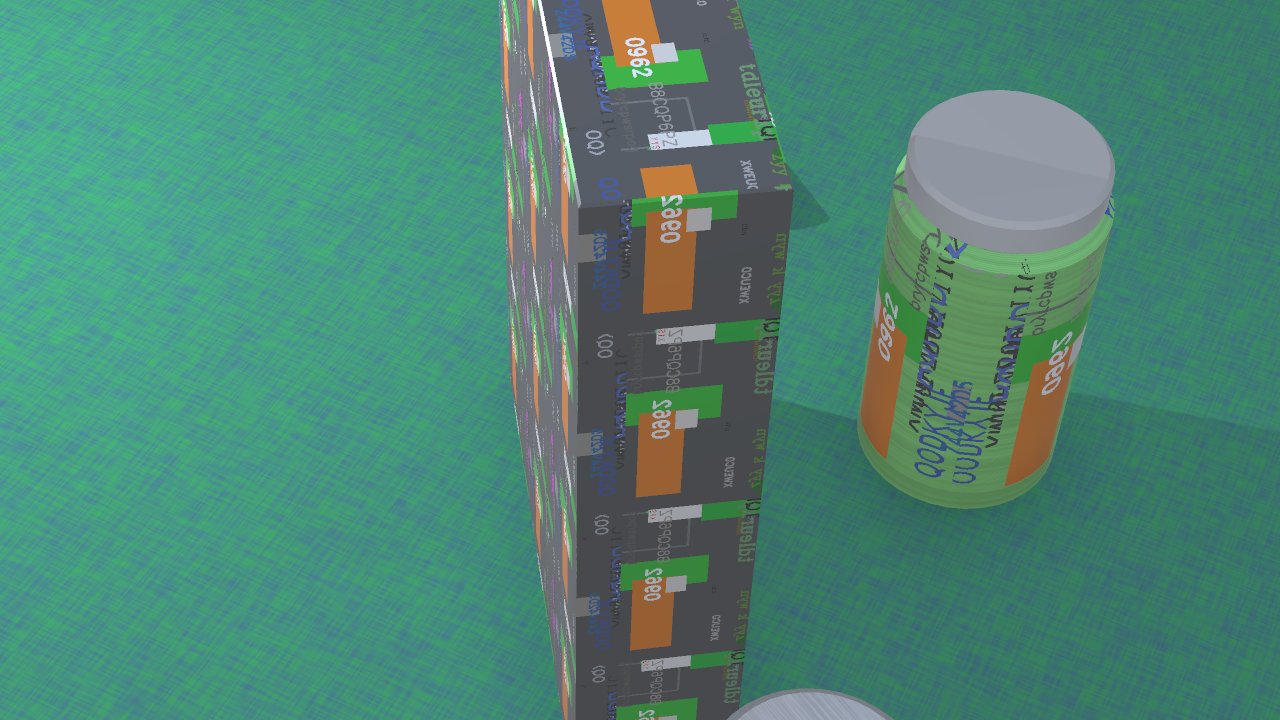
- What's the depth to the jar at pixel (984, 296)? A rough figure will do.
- The jar at pixel (984, 296) lies at roughly 739 mm from the camera.
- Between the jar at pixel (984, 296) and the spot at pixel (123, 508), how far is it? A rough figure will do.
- Measured in 3D, the distance from the spot at pixel (123, 508) to the jar at pixel (984, 296) is 334 mm.
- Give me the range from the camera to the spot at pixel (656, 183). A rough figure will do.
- The depth at the spot at pixel (656, 183) is 538 mm.
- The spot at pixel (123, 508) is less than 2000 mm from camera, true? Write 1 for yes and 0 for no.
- 1
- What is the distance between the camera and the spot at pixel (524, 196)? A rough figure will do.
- The spot at pixel (524, 196) sits 701 mm from the camera.
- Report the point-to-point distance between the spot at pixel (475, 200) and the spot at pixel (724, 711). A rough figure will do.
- As the crow flies, the spot at pixel (475, 200) to the spot at pixel (724, 711) is 311 mm.
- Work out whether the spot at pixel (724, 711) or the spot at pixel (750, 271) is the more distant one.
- From the camera's viewpoint, the farther of the spot at pixel (724, 711) and the spot at pixel (750, 271) is the spot at pixel (724, 711).
